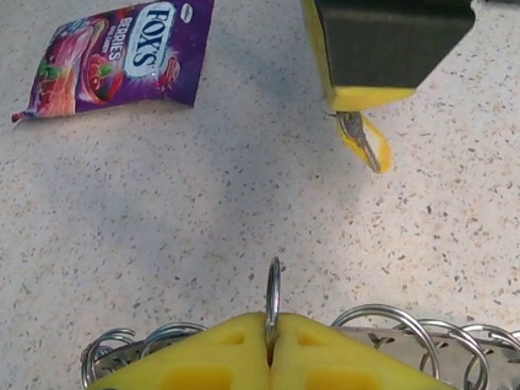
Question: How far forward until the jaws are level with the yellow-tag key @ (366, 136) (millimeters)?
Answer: 149 mm

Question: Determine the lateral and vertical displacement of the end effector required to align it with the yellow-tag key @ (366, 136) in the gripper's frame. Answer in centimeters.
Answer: right: 4.6 cm, down: 2.0 cm

